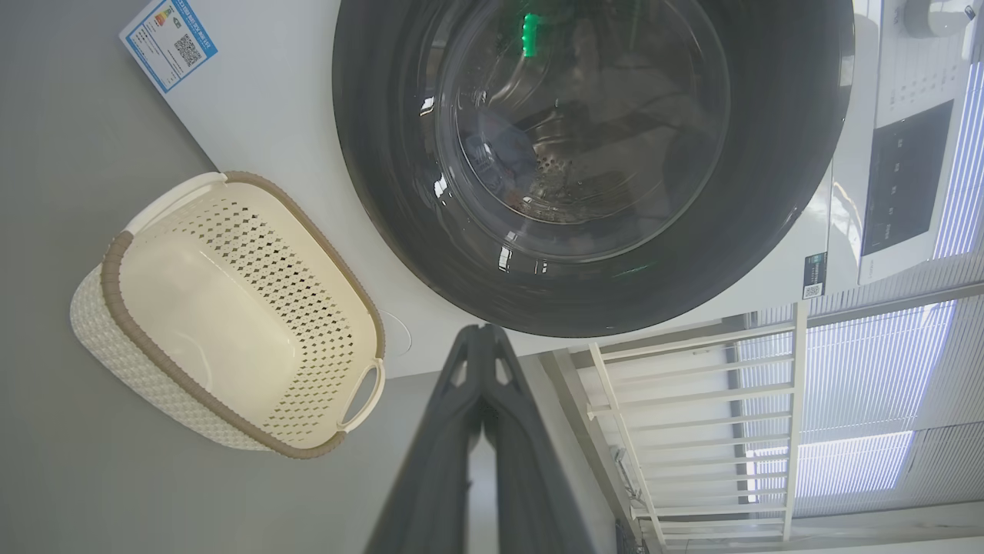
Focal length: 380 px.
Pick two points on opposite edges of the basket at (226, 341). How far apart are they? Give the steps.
Physical span ≈ 23.1 cm
Endpoints: (162, 410), (324, 239)
Span in pixels = sqrt((324 - 162)^2 + (410 - 239)^2) = 236 px
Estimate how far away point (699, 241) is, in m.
0.394
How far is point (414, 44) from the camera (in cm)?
34.1
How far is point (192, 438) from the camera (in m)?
0.390
